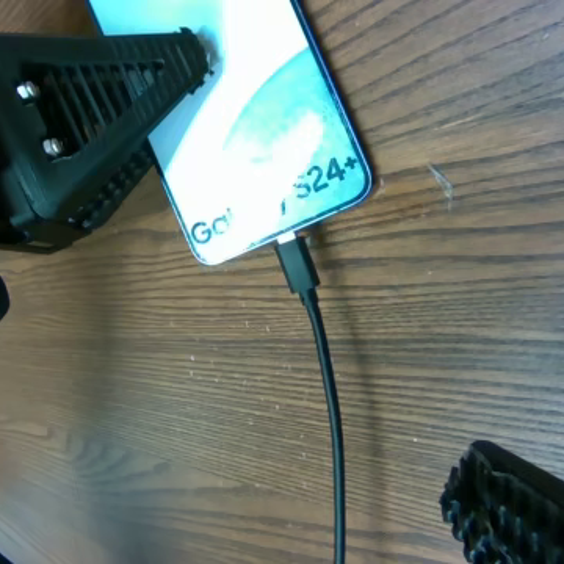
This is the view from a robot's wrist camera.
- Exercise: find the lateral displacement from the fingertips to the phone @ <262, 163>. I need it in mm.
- My estimate is 17 millimetres right.
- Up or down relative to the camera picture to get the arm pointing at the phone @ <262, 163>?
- Direction: up.
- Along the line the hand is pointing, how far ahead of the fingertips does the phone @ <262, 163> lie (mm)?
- Around 131 millimetres forward.
